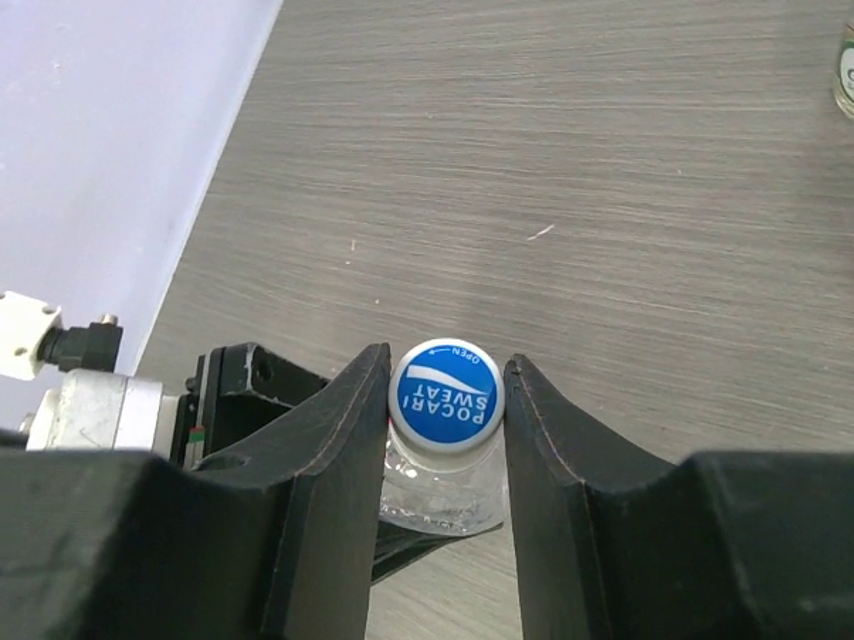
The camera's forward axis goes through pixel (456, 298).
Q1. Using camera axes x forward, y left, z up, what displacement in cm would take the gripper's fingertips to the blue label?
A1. [-1.8, 0.0, -0.4]

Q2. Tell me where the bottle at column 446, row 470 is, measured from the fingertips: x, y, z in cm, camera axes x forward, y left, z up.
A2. [-1.3, 0.0, -2.4]

